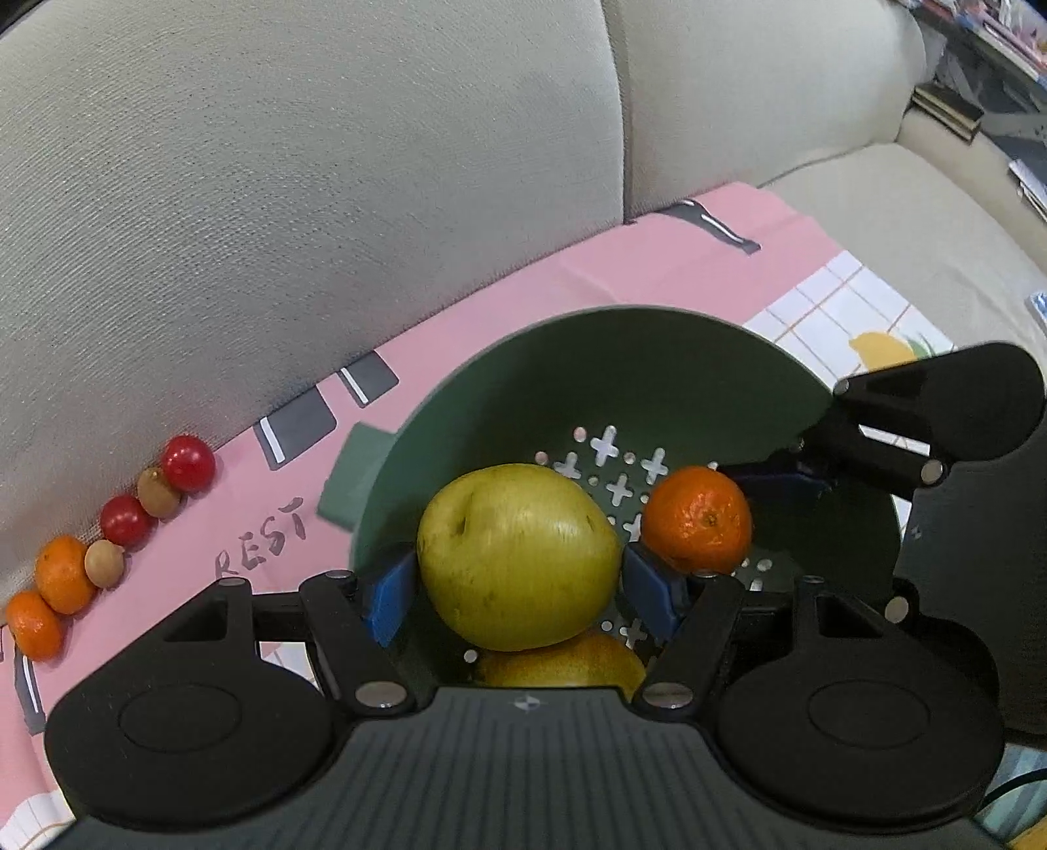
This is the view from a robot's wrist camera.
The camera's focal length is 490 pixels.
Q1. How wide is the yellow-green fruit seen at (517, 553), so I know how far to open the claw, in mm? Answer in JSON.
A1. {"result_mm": 51}

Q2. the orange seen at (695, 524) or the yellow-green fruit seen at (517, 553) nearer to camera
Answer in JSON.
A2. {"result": "yellow-green fruit"}

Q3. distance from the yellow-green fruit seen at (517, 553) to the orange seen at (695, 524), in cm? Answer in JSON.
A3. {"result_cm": 8.6}

